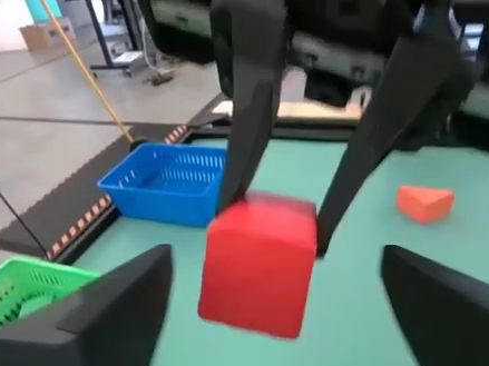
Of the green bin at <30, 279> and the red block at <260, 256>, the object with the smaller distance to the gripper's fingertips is the red block.
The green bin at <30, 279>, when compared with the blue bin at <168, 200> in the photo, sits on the left.
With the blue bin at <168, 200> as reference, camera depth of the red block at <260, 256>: closer.
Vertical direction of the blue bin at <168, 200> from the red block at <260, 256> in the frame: up
